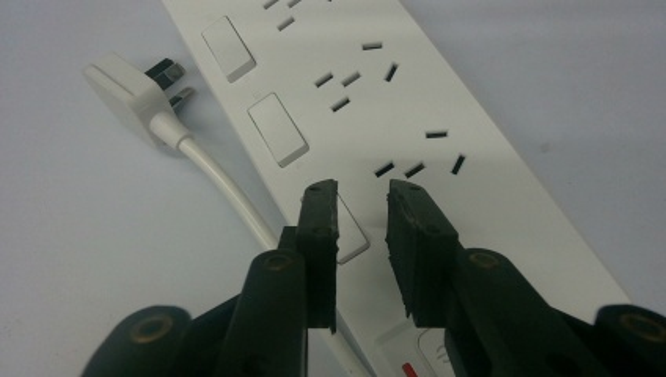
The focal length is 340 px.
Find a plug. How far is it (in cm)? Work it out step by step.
Pixel: (128, 88)
Opposite edges: (117, 55), (187, 137)
Span in pixels = √((187 − 117)² + (137 − 55)²) = 108 px
Actual span ≈ 4.6 cm
Depth = focal length × actual span ÷ span in pixels = 340 × 4.6 ÷ 108 = 14.5 cm
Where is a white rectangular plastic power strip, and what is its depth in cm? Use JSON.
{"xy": [352, 109], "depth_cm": 13.3}
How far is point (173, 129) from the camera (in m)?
0.149
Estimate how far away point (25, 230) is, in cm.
18.1
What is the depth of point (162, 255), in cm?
16.5
